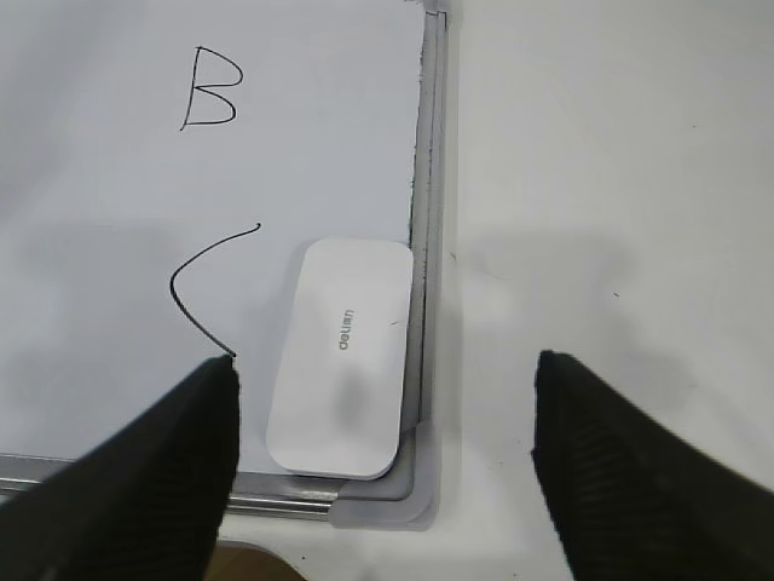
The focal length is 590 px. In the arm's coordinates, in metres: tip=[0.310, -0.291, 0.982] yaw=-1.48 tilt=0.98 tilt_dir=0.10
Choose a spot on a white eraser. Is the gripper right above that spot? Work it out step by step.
White eraser: at (342, 356)
Where the gripper would land: (383, 525)
Gap right in the picture ≈ -0.018 m
Gap up in the picture ≈ 0.072 m
Picture right, in the arm's axes = (cos(yaw), sin(yaw)) = (cos(-1.48), sin(-1.48)) = (0.091, -0.996)
Picture up, in the arm's axes = (-sin(yaw), cos(yaw)) = (0.996, 0.091)
Move = gap right · picture right + gap up · picture up = -0.018 · (0.091, -0.996) + 0.072 · (0.996, 0.091) = (0.070, 0.024) m
Goal = tip + move = (0.310, -0.291) + (0.070, 0.024) = (0.380, -0.267) m
Length of the move = √(0.070² + 0.024²) = 0.074 m
Lined up (within 0.02 m)? 0.074 ≥ 0.02, so no
